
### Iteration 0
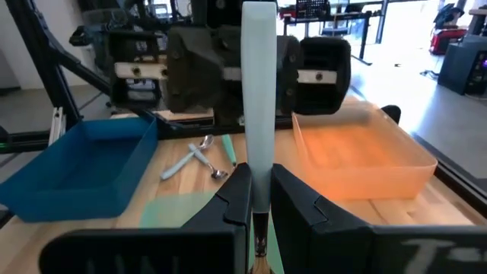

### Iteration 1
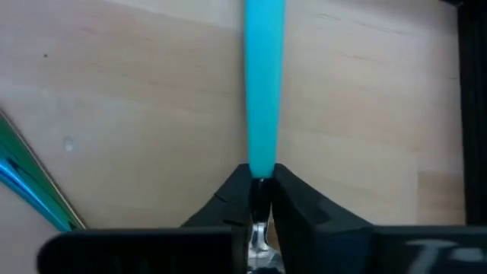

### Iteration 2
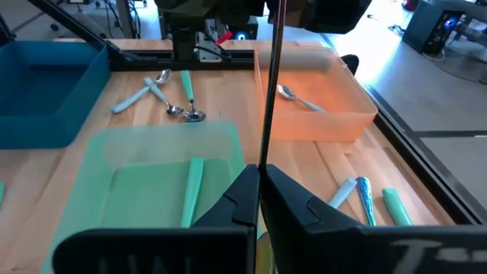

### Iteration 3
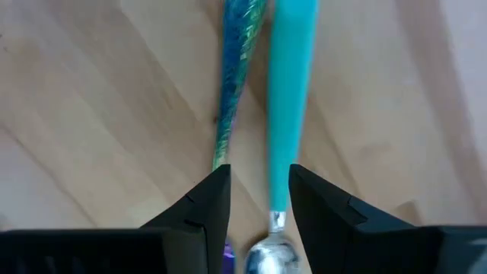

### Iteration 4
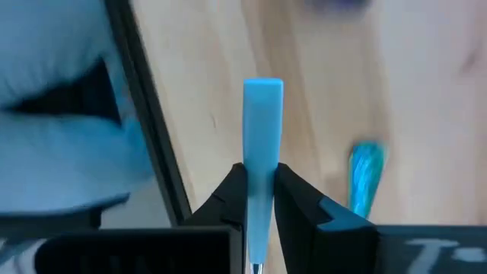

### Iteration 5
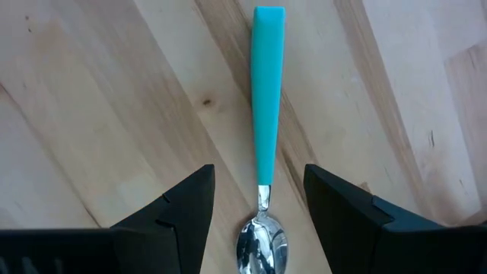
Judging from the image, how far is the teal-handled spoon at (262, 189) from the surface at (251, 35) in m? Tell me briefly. roughly 0.103 metres
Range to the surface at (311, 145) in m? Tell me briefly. 0.177 metres, roughly.
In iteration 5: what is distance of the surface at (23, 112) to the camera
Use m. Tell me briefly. 0.147 metres, roughly.
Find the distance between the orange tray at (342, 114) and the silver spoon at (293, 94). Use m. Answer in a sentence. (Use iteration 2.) It's about 0.154 metres.
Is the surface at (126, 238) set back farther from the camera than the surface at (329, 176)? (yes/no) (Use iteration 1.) no
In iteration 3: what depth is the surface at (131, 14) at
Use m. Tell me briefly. 0.115 metres.
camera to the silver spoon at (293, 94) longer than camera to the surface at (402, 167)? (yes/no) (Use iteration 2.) yes
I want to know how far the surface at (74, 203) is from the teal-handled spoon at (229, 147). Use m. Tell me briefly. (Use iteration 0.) Close to 0.287 metres.
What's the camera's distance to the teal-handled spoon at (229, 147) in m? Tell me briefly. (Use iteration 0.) Roughly 0.532 metres from the viewpoint.
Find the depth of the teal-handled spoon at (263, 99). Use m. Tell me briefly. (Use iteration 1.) Looks like 0.085 metres.
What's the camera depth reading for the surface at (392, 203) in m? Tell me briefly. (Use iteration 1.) Close to 0.105 metres.
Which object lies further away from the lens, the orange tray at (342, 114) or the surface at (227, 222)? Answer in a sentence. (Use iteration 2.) The orange tray at (342, 114) is the farther one.
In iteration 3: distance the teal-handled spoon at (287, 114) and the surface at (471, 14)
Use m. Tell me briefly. approx 0.101 metres
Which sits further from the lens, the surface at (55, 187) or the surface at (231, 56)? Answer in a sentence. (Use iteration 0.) It would be the surface at (55, 187).
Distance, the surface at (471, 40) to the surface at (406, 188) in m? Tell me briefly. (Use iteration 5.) Roughly 0.118 metres.
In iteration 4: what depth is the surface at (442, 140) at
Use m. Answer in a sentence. It's about 0.135 metres away.
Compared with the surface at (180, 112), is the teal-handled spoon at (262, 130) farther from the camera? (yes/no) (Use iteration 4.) no
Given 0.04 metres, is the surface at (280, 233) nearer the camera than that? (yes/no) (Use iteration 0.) no
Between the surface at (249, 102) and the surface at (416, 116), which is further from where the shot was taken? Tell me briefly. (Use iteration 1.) Looks like the surface at (416, 116).
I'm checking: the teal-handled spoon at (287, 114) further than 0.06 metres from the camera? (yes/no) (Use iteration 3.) yes
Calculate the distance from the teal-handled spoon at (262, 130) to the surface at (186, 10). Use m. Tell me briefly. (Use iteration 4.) 0.105 metres or so.
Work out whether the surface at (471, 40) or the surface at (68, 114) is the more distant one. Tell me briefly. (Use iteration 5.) The surface at (471, 40).
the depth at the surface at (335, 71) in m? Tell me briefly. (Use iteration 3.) Estimated at 0.127 metres.
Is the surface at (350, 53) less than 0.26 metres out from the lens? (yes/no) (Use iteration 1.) yes
